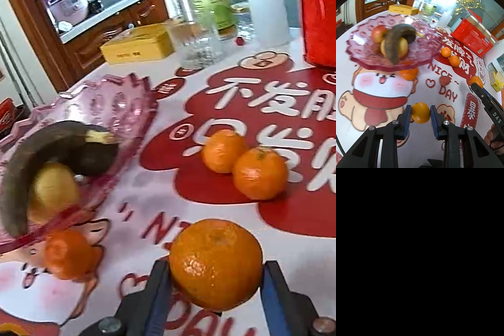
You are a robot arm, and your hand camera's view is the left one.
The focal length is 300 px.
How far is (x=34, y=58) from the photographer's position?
51.79 inches

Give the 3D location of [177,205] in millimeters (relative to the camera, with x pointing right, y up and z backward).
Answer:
(9, -34, -272)

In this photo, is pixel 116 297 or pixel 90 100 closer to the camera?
pixel 116 297

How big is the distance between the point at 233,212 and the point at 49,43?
49.65 inches

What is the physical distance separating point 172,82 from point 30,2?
1.035 meters

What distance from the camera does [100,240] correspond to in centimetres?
27.5

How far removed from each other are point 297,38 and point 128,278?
46.6cm

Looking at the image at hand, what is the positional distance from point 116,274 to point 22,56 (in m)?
1.488

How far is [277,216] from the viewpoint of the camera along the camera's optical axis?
223 mm

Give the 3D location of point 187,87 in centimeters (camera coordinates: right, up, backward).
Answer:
(2.7, 12.2, -43.8)

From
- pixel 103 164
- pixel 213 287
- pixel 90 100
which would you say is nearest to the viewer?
pixel 213 287

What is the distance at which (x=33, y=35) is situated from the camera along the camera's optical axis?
44.79 inches

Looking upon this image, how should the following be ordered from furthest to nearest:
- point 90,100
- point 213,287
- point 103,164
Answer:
point 90,100
point 103,164
point 213,287

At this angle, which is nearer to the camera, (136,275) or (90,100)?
(136,275)

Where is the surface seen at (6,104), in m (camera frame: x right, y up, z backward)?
(-0.810, 0.324, -1.299)

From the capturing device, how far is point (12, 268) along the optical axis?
0.293 m

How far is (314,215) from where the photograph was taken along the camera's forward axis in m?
0.211

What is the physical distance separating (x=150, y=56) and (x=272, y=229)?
1.529 feet

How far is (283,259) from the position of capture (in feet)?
0.641

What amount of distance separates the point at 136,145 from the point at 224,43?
0.388m

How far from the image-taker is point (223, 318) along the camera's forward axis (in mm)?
181

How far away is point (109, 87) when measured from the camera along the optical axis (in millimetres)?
384
